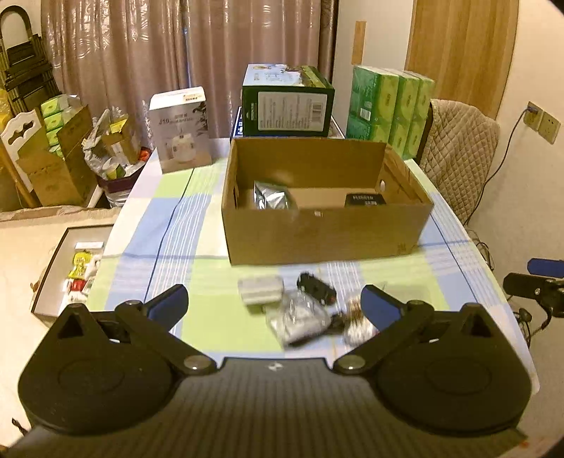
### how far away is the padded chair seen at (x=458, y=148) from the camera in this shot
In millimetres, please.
Around 750 millimetres

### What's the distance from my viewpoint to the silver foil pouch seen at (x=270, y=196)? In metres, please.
Around 0.504 metres

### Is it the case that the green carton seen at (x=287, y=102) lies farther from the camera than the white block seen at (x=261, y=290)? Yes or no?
Yes

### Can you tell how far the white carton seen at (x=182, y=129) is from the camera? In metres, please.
Around 0.558 metres

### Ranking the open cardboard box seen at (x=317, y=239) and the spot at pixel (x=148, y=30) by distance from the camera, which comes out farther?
The spot at pixel (x=148, y=30)

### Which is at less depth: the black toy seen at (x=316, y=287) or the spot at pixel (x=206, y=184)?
The black toy seen at (x=316, y=287)

